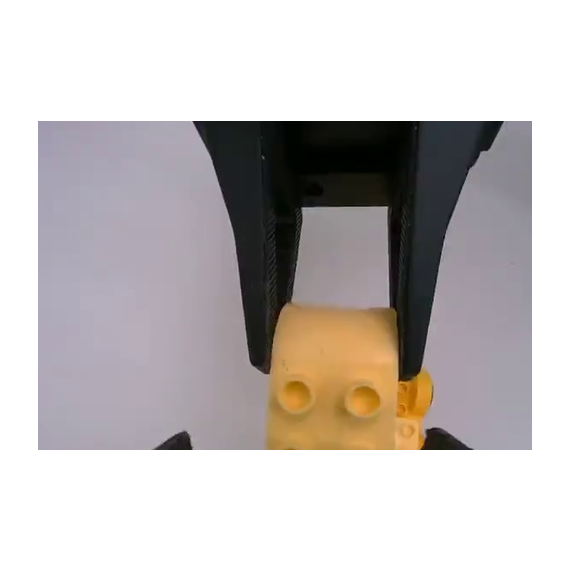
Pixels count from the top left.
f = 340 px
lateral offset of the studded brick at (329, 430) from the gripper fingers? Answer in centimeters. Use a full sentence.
The left/right displacement of the studded brick at (329, 430) relative to the tool tip is 0.5 centimeters right.

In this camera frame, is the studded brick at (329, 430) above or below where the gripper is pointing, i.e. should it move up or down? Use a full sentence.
In the camera picture, the vertical way to aim at the studded brick at (329, 430) is up.

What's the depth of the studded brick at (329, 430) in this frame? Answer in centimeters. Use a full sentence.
The range from the camera to the studded brick at (329, 430) is 8.0 centimeters.

